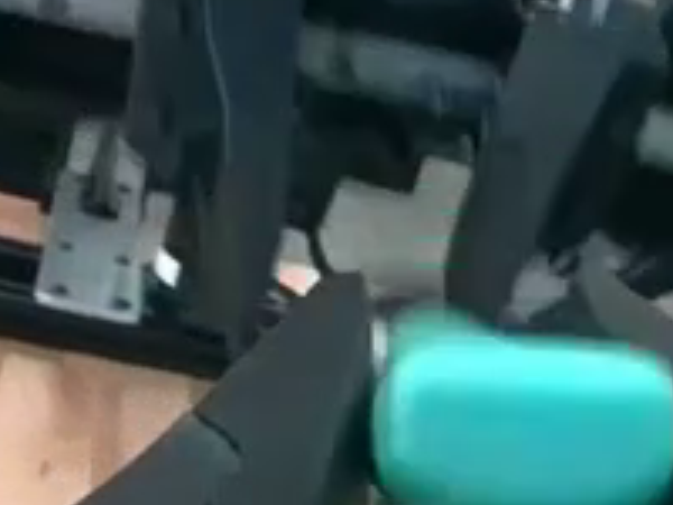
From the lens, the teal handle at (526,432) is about 75 mm away.
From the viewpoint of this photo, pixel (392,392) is 77 mm away.
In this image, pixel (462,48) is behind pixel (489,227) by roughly 40 mm.
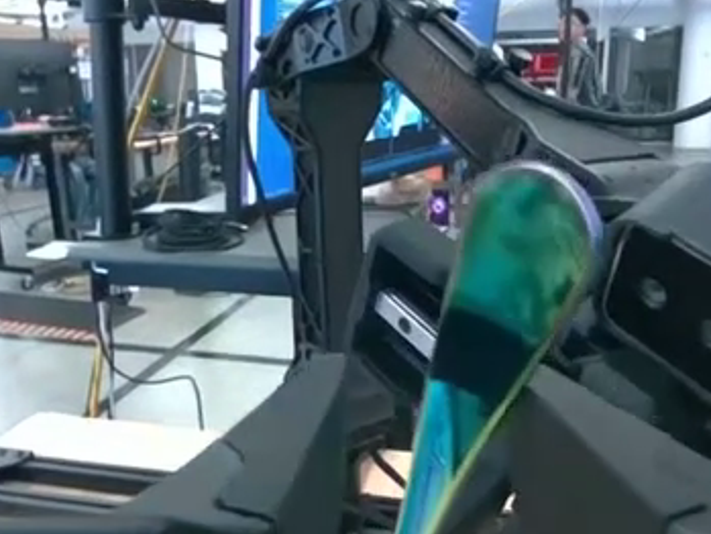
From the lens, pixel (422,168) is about 1103 mm away.
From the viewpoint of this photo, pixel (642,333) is 180 mm away.
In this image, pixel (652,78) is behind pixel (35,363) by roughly 1174 mm.
